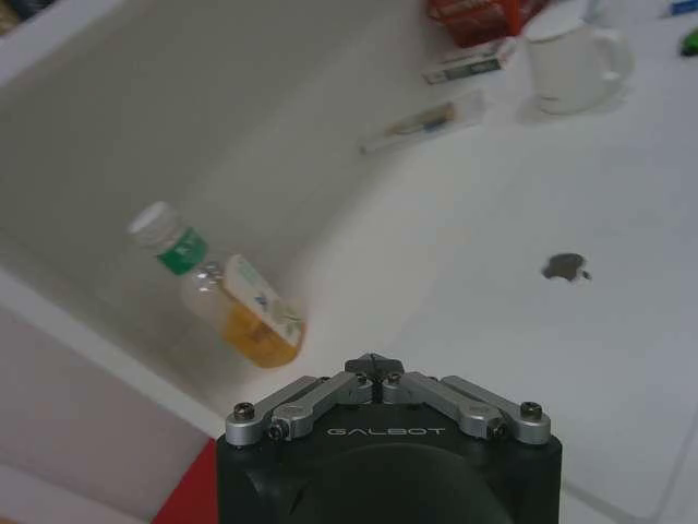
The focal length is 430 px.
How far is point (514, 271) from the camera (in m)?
0.378
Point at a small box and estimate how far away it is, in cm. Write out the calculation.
Location: (466, 62)
Edge pixels: (424, 72), (514, 50)
Apparent span = √((514 - 424)² + (72 - 50)²) = 93 px
True span ≈ 15.6 cm
Depth = focal length × true span / apparent span = 430 × 15.6 / 93 = 72.1 cm
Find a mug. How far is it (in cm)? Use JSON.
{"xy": [582, 60], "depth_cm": 45.9}
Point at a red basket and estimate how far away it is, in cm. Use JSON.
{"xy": [473, 22], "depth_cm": 73.3}
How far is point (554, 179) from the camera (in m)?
0.427
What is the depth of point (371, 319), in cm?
44.3
